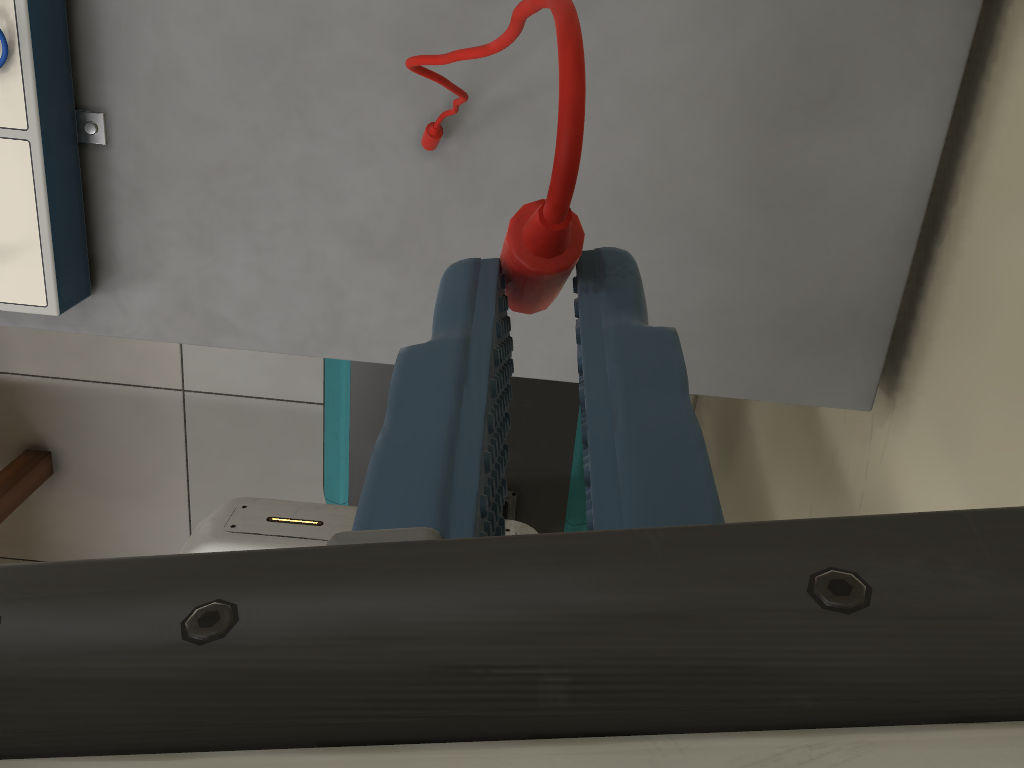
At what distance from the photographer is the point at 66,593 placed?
0.257 ft

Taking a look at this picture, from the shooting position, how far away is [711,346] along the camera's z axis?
73.4 cm

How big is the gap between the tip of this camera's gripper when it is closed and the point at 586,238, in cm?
55.1

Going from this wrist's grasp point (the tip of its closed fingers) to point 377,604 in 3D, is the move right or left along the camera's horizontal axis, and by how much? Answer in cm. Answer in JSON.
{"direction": "left", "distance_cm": 1.7}

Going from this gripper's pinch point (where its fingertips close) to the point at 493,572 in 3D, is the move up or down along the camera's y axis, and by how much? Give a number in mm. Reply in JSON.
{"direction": "down", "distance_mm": 31}

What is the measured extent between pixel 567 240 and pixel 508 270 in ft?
0.048

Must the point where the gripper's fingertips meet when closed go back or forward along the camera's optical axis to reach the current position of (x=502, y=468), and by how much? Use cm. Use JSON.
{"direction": "back", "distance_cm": 3.4}

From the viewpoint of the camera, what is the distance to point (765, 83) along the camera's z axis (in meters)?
0.655

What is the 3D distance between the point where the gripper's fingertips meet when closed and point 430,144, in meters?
0.512

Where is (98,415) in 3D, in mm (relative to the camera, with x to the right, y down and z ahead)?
(-766, 58, 1664)

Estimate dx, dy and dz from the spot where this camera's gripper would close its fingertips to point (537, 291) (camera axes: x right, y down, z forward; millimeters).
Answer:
(-1, -1, -7)

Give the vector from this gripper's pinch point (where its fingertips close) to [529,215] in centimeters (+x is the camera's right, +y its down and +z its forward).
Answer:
(-0.3, -1.3, -1.7)

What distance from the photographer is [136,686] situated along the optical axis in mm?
69

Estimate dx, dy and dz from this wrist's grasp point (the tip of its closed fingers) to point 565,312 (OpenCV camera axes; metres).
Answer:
(0.038, -0.043, 0.563)

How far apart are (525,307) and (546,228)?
3.4 cm

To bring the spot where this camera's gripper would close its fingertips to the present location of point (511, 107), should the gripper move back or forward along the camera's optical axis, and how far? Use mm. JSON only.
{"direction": "forward", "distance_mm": 503}

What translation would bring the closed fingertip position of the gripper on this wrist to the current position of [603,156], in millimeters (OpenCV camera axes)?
(64, -157, 515)

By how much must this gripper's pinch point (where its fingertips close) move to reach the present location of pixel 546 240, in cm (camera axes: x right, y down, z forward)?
(0.0, -0.7, -2.4)

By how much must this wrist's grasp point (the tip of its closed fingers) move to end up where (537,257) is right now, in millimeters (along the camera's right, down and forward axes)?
(-1, -6, -18)
